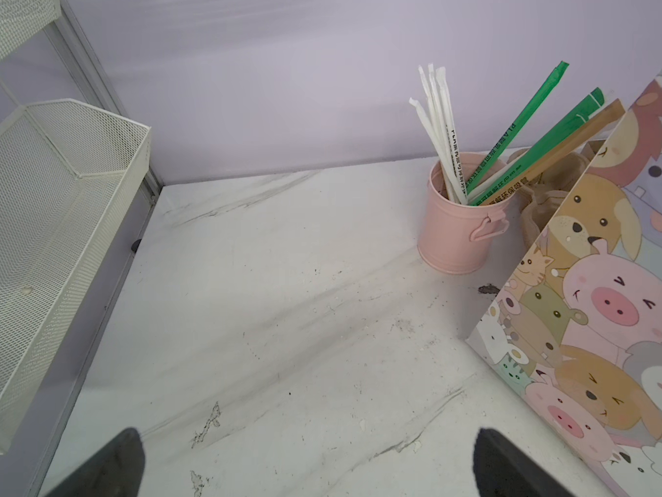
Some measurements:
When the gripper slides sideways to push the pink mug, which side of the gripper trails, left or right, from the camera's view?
left
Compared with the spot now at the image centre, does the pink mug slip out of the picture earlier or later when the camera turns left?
earlier
